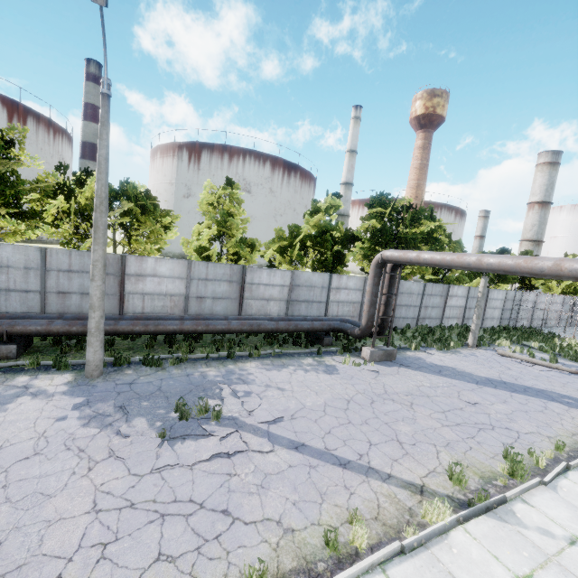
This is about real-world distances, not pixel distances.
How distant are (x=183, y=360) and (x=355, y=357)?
8.02 m

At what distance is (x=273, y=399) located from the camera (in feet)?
30.2

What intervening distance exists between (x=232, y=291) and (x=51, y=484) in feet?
37.0

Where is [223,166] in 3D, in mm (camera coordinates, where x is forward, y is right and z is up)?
(74875, -16964, 31705)

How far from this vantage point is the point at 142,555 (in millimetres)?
4234

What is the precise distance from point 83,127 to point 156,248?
60.2 meters

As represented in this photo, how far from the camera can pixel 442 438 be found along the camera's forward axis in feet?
26.8

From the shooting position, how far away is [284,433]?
7.55 metres

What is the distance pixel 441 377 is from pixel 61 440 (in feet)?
44.5

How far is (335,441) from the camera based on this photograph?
24.5 feet

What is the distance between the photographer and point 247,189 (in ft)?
252

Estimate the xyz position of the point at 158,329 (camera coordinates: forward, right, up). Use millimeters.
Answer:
(11695, -5281, -1626)

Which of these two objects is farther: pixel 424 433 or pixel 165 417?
pixel 424 433

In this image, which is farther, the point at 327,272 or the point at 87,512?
the point at 327,272

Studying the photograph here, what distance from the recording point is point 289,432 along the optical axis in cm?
761

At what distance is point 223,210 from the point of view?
55.5 ft

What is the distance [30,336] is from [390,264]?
586 inches

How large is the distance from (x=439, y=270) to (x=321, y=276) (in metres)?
17.2

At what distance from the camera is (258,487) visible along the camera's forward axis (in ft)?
18.7

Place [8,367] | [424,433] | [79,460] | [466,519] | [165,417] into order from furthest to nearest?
[8,367], [424,433], [165,417], [79,460], [466,519]

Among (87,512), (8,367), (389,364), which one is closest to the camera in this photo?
(87,512)

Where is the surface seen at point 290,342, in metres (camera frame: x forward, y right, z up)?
(15.42, 0.07, -2.87)

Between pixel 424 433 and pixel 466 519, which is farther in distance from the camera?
pixel 424 433
